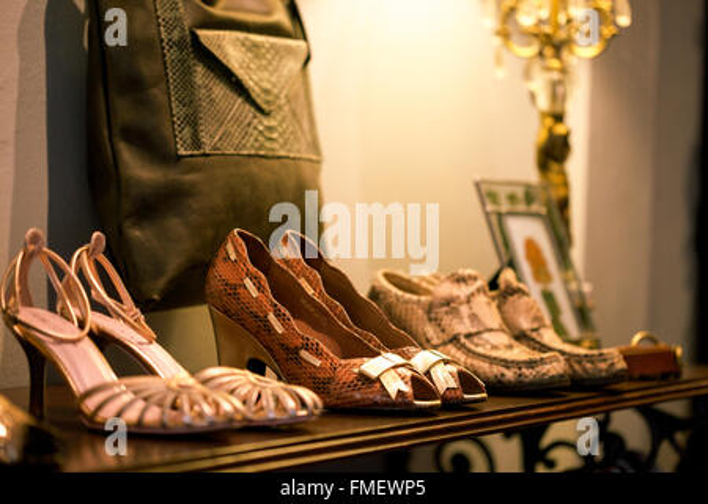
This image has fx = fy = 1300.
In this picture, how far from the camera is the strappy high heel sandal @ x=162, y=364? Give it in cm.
105.8 cm
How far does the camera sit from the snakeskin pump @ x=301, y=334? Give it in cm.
106.4 cm
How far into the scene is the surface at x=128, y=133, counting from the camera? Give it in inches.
46.6 in
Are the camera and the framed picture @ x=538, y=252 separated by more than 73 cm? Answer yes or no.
yes
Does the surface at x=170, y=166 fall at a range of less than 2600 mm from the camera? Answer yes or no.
yes
